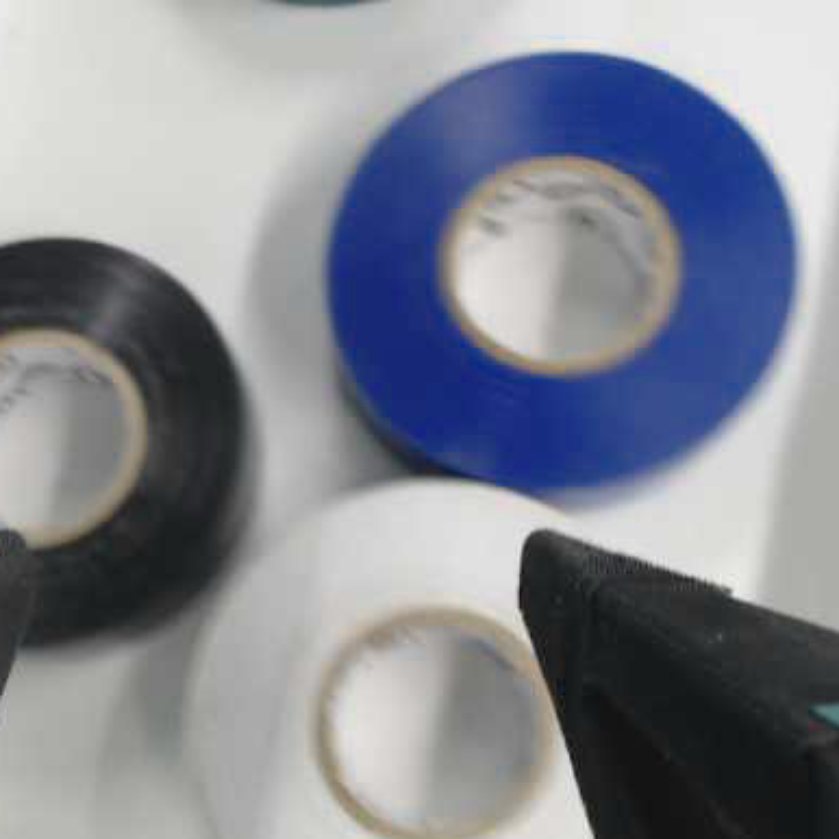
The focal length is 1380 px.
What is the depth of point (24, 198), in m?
0.253
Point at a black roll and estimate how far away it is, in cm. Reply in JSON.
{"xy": [157, 544], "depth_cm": 22.0}
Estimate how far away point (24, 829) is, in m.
0.230
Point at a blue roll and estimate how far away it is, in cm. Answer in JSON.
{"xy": [540, 131], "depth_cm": 22.3}
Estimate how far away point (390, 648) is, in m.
0.226
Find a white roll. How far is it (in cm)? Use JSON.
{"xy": [390, 783], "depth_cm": 22.3}
